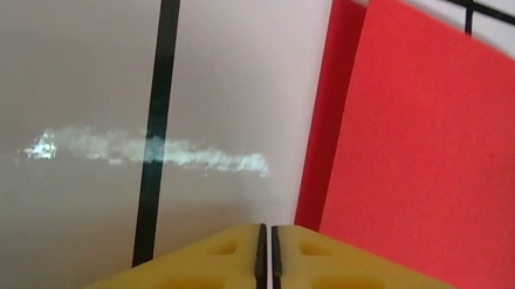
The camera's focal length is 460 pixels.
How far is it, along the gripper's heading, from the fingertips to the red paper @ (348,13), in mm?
44
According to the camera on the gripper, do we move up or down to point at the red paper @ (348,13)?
up
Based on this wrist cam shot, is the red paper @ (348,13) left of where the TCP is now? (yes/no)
no
